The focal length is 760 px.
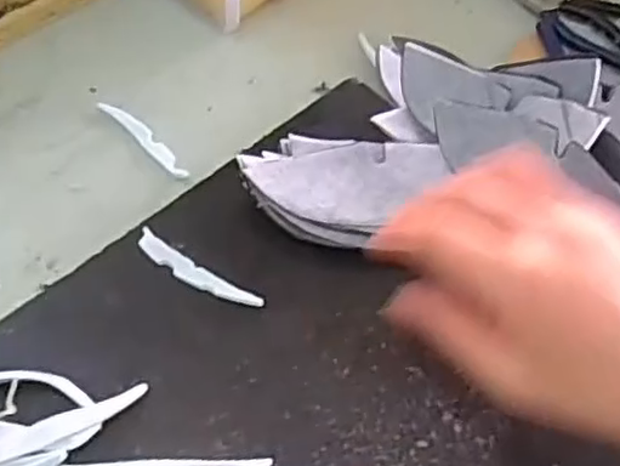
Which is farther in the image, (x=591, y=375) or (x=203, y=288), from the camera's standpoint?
(x=203, y=288)

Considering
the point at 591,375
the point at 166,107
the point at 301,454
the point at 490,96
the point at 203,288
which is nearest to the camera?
the point at 591,375

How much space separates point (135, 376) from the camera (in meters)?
0.369

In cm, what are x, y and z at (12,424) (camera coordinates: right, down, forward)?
(-13.1, 8.4, 34.8)

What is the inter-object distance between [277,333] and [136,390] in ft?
0.234

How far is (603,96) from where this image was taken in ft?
1.622

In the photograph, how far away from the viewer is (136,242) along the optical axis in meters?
0.407

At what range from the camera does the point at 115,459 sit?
34.9 centimetres

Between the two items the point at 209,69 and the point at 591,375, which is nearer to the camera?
the point at 591,375

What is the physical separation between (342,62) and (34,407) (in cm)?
31.0

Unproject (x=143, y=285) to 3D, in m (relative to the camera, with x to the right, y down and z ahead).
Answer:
(-0.084, 0.026, 0.394)

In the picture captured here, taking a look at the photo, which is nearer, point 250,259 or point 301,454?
point 301,454

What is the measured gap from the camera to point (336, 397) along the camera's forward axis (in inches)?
14.46

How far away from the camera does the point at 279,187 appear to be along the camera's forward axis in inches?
15.91

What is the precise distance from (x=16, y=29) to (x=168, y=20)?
10.7 cm

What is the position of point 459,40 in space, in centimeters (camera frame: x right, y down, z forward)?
(10.9, -14.1, 54.9)

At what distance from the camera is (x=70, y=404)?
1.168ft

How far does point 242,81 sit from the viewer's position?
1.697 ft

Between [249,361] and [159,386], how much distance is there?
43 mm

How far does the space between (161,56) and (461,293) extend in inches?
12.81

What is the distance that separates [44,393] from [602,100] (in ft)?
1.235

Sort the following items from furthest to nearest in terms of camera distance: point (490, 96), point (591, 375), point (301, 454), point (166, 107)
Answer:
point (166, 107)
point (490, 96)
point (301, 454)
point (591, 375)

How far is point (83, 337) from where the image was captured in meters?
0.379
